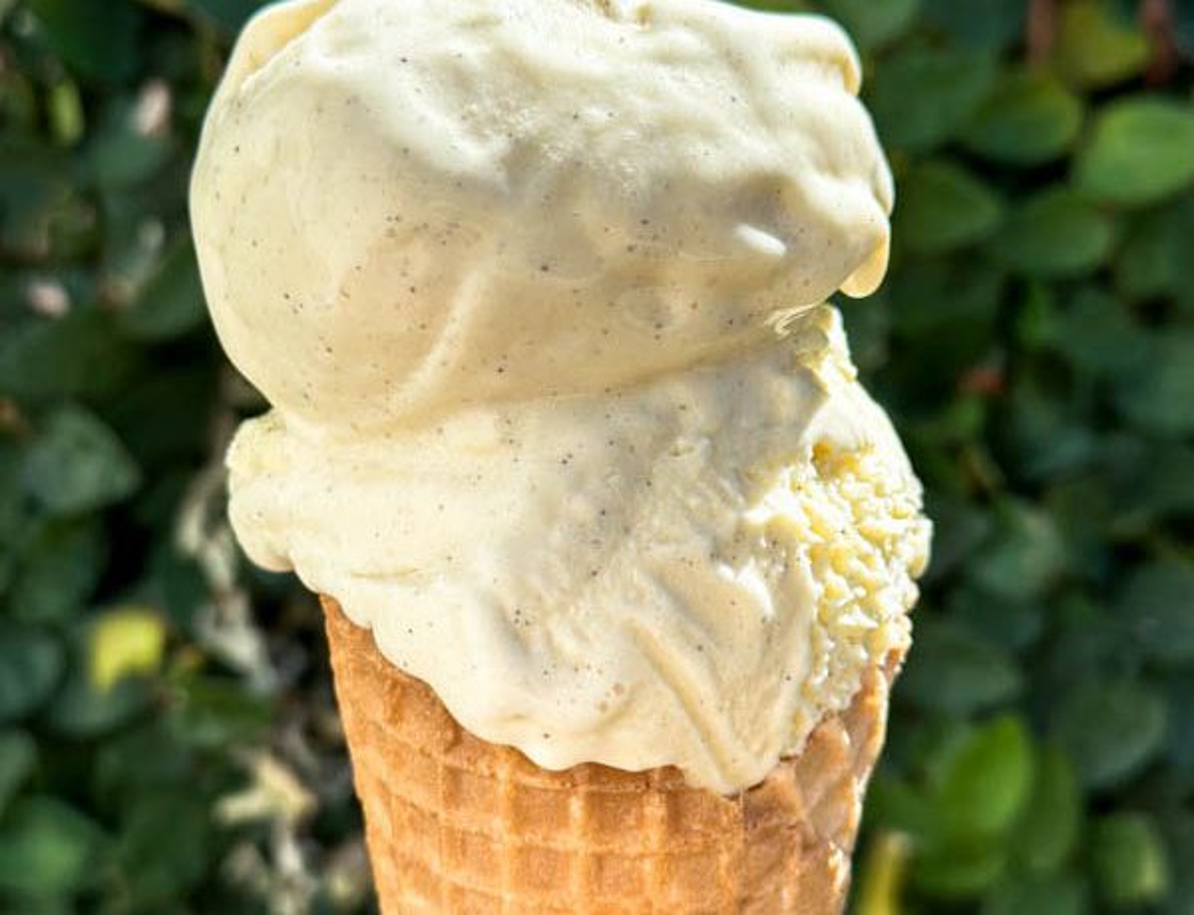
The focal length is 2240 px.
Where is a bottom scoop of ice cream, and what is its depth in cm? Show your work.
Location: (617, 553)
Edge pixels: (241, 542), (922, 559)
Apparent size = sqrt((922 - 241)**2 + (559 - 542)**2) = 681 px
True size ~ 6.7 cm
Distance from the camera = focal length * true size / apparent size = 2240 * 6.7 / 681 = 22.0 cm
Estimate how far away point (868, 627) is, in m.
0.228
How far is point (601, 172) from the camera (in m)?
0.212
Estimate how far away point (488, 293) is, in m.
0.212
